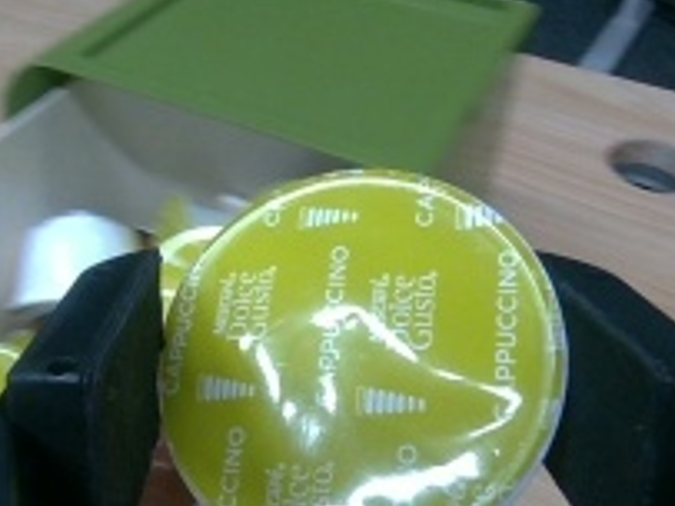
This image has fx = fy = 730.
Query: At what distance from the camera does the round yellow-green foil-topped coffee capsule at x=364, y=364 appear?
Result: 84 mm.
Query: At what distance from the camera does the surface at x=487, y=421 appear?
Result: 81 mm.
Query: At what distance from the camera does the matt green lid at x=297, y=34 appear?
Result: 259 mm.
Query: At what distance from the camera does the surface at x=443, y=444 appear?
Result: 81 mm.
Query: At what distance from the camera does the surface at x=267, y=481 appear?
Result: 82 mm.
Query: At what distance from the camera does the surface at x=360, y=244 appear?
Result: 90 mm.
